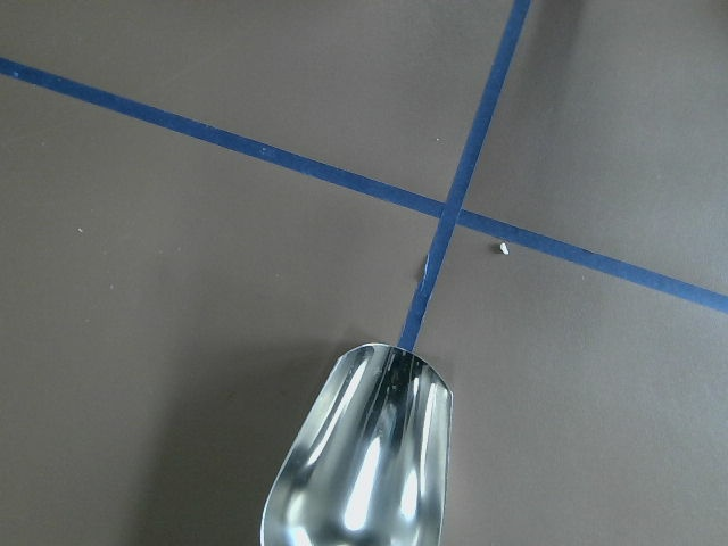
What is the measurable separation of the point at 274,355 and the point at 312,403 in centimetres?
3.7

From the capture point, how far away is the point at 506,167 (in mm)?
324

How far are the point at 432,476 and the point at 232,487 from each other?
12.2 cm

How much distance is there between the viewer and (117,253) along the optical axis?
324mm

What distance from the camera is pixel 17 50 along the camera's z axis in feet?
1.077

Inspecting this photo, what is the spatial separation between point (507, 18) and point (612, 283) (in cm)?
17.6

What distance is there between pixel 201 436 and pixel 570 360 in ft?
0.752

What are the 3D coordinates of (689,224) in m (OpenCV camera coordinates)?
(0.199, -0.029, 0.322)

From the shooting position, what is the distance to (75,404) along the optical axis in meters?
0.322

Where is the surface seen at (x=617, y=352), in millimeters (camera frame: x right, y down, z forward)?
(153, 49, 320)

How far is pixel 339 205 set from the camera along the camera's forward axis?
0.324m

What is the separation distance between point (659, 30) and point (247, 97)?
25.9 cm

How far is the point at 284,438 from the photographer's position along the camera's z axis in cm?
32.1

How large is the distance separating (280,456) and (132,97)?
240 millimetres

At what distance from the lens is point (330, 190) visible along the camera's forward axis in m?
0.324

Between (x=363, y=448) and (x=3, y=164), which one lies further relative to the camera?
(x=3, y=164)

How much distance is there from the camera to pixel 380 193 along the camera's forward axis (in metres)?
0.324

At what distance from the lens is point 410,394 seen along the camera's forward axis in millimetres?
308

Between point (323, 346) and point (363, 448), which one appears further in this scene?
point (323, 346)

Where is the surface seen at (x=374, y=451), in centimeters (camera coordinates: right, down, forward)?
(0.5, 10.2, 29.8)
